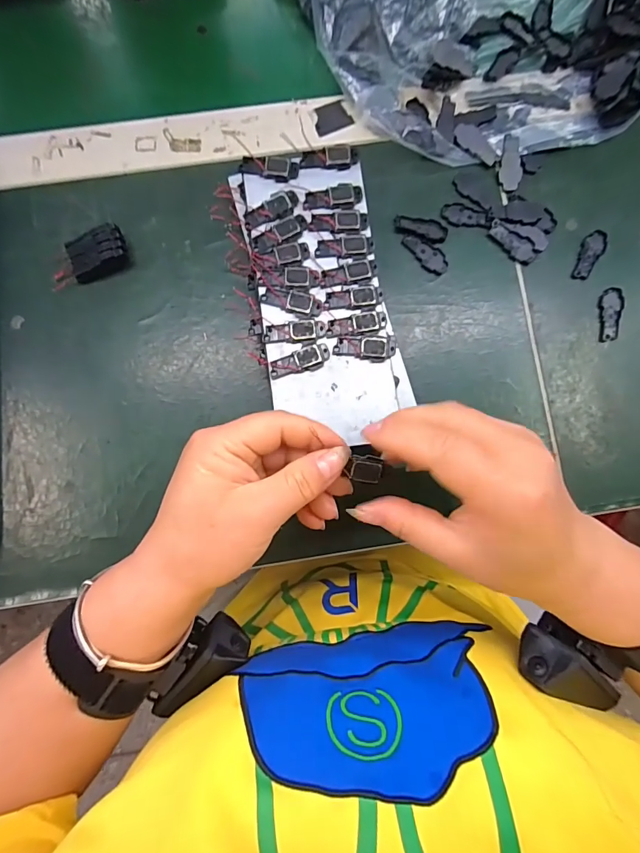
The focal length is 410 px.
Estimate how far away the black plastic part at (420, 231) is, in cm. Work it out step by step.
Edge pixels: (394, 219), (446, 236)
Real size ≈ 4.0 cm
Apparent size = √((446 - 394)² + (236 - 219)²) = 55 px
Distance = focal length × real size / apparent size = 410 × 4.0 / 55 = 29.8 cm
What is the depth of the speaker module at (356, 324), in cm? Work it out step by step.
Edge pixels: (325, 331), (387, 319)
Real size ≈ 4.0 cm
Apparent size = √((387 - 325)² + (331 - 319)²) = 63 px
Distance = focal length × real size / apparent size = 410 × 4.0 / 63 = 26.0 cm
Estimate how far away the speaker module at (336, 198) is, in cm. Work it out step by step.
Edge pixels: (304, 198), (362, 195)
Real size ≈ 3.9 cm
Apparent size = √((362 - 304)² + (198 - 195)²) = 58 px
Distance = focal length × real size / apparent size = 410 × 3.9 / 58 = 27.6 cm
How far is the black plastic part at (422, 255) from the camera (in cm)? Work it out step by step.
Edge pixels: (405, 235), (444, 274)
Real size ≈ 4.0 cm
Apparent size = √((444 - 405)² + (274 - 235)²) = 55 px
Distance = focal length × real size / apparent size = 410 × 4.0 / 55 = 29.8 cm
